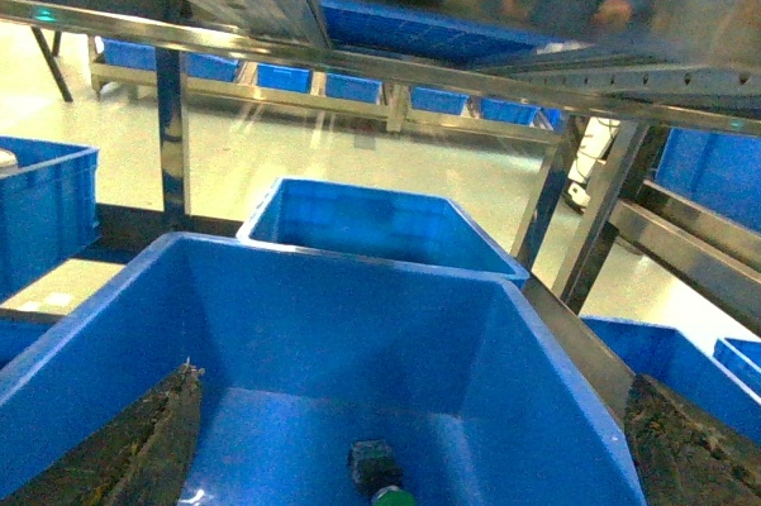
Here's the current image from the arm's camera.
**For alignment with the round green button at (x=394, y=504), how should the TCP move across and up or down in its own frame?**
right: 0.013 m and down: 0.298 m

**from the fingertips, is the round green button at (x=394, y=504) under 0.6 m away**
yes

